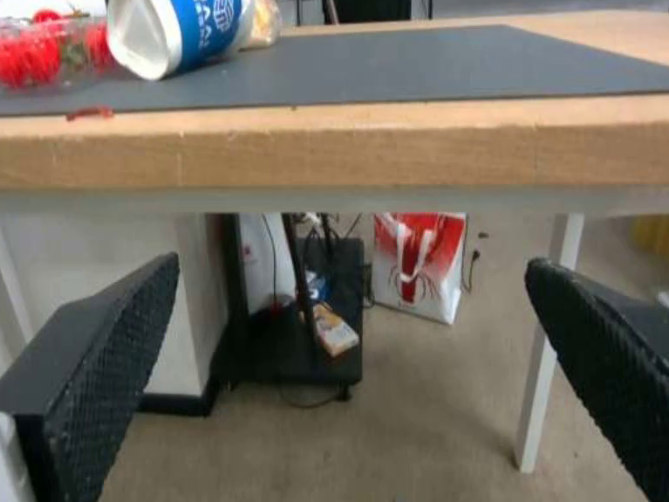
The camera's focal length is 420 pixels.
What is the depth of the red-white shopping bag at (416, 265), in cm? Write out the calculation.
True size ≈ 27.7 cm
Edge pixels: (372, 262), (461, 269)
Size in pixels = √((461 − 372)² + (269 − 262)²) = 89 px
Depth = focal length × true size ÷ size in pixels = 420 × 27.7 ÷ 89 = 130.7 cm
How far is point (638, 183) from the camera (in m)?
0.16
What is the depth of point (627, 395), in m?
0.08
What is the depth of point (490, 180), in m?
0.16
